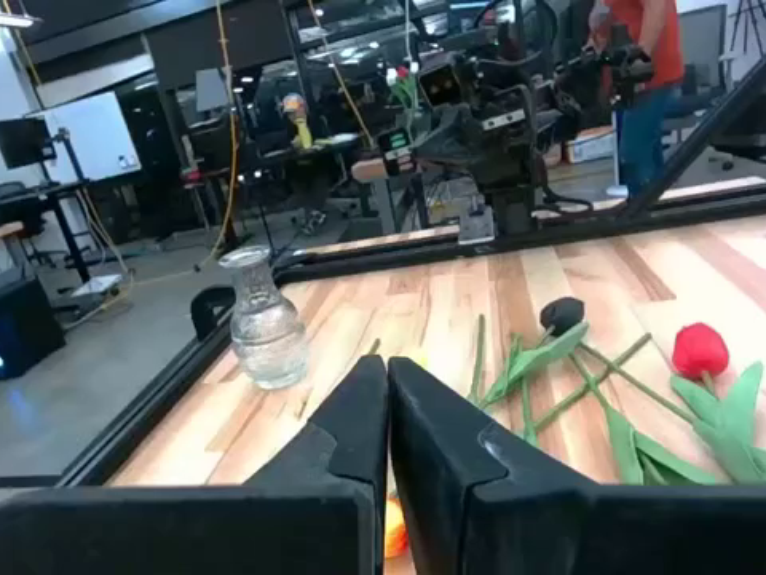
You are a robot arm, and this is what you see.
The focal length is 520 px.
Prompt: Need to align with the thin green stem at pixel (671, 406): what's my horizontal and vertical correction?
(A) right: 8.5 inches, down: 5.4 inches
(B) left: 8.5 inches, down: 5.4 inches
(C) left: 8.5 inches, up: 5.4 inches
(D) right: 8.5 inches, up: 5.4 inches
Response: A

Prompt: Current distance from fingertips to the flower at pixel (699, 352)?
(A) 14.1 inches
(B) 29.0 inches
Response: A

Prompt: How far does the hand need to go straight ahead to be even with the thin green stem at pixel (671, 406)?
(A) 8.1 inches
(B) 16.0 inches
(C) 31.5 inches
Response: A

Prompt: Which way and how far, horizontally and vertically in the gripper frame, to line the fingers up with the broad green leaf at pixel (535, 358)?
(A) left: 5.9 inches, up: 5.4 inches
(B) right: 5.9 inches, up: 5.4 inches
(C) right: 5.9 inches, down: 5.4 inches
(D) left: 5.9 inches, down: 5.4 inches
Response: C

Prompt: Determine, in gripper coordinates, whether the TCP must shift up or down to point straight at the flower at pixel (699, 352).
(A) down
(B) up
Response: A

